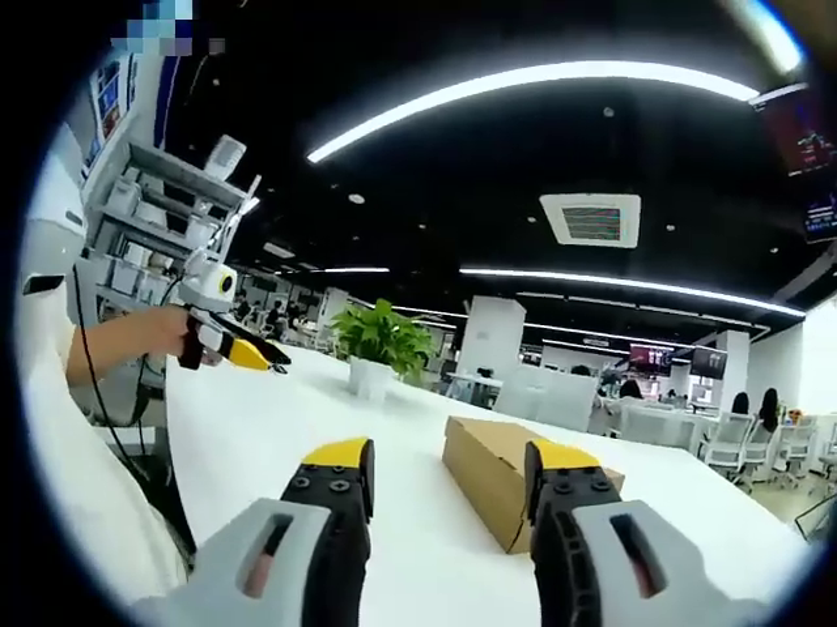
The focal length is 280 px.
Measured along its longest side, the green plant at (382, 336) is about thirteen inches.
The green plant at (382, 336) and the cardboard shoe box at (484, 453) are twenty-three inches apart.
The cardboard shoe box at (484, 453) has a depth from the camera of thirteen inches.
In reality, the green plant at (382, 336) is seven inches wide.
